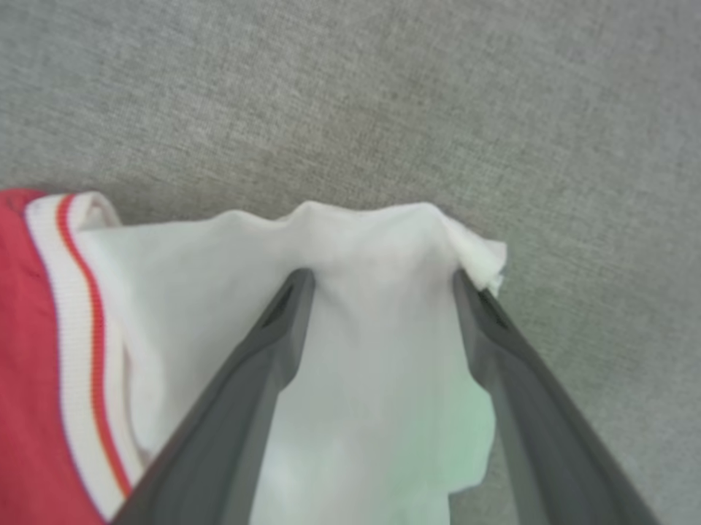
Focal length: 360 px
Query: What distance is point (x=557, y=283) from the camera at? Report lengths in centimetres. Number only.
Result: 10.9
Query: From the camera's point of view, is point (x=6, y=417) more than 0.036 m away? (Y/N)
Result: Y
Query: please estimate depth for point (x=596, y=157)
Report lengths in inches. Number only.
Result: 4.0
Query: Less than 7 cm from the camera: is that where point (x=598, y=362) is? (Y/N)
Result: N
